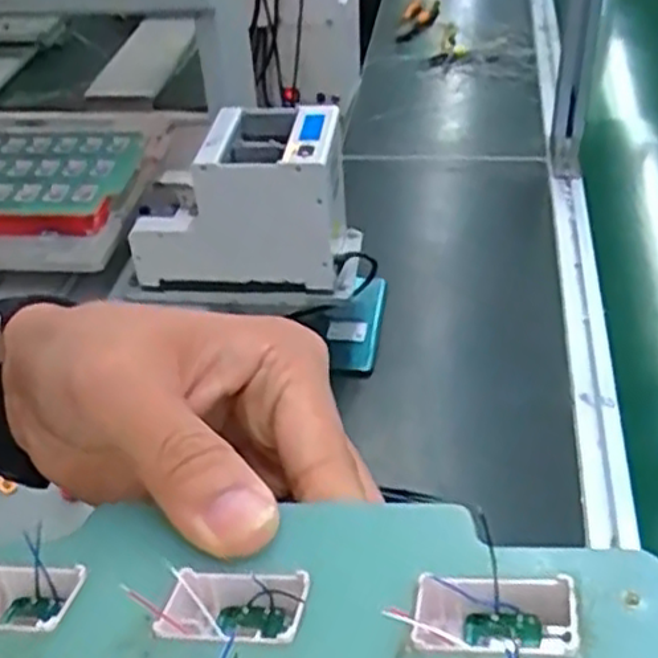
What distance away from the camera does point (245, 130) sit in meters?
0.836

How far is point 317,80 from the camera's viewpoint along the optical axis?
4.143ft

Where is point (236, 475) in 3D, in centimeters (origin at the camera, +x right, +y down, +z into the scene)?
(-2.2, 3.5, 20.1)

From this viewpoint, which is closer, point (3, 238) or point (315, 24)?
point (3, 238)

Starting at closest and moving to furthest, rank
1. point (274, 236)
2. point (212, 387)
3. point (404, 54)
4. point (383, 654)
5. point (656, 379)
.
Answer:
1. point (383, 654)
2. point (212, 387)
3. point (274, 236)
4. point (404, 54)
5. point (656, 379)

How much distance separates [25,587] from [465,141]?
1123 mm

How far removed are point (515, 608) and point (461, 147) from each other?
43.64 inches

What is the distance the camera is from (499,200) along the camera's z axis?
1.173m

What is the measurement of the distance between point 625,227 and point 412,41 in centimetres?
77.5

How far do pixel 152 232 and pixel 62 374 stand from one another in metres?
0.618

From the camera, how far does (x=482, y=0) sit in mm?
1771

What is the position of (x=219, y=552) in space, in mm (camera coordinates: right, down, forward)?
(-25, 51, 191)

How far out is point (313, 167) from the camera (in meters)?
0.745

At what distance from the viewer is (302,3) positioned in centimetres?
120.7

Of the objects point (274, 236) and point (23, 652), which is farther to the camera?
point (274, 236)

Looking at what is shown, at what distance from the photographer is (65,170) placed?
894 mm

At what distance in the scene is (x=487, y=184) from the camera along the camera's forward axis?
3.860 feet

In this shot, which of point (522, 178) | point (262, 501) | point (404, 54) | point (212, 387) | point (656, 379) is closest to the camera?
point (262, 501)

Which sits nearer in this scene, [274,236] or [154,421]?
[154,421]

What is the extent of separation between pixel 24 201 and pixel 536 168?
0.667m

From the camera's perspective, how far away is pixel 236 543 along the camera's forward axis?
0.628 ft

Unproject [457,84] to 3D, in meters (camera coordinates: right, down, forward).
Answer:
(0.215, -0.410, 1.420)

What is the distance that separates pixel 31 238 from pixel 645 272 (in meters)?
1.537
